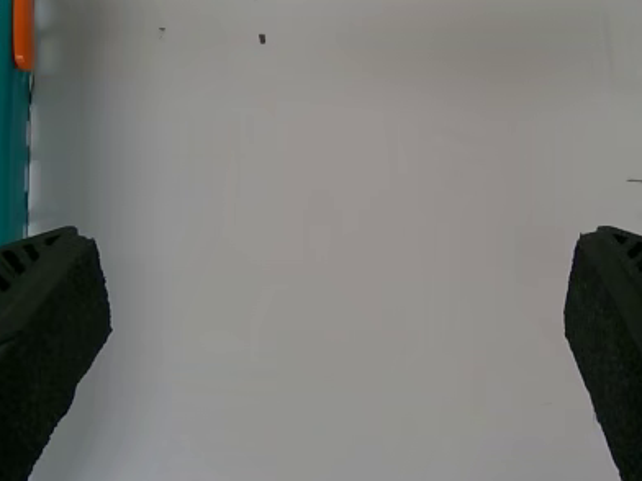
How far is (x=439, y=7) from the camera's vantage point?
393 millimetres

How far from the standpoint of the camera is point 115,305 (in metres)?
0.356

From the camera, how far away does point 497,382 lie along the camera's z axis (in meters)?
0.368

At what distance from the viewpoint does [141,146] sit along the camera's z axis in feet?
1.205

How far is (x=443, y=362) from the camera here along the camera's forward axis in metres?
0.367

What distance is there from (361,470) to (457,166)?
182mm

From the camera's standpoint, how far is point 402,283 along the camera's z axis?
37.0 cm

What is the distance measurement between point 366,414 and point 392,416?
15 millimetres

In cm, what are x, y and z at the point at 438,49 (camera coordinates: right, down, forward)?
(7.4, -12.0, 39.0)

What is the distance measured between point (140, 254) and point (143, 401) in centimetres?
7.7

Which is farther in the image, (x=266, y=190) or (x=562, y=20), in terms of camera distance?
(x=562, y=20)

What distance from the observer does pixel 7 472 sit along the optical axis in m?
0.090

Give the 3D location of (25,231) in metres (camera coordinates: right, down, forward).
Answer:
(-0.154, -0.005, 0.350)

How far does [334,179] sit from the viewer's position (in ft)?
1.228

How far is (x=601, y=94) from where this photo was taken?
15.57 inches

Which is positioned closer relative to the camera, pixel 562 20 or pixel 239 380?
pixel 239 380

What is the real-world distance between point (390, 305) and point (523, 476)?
0.123 m

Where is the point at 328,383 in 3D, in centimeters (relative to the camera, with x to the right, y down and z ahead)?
(0.5, 7.8, 36.0)

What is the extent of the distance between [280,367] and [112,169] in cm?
14.4

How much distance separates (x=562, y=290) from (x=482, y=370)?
70 mm
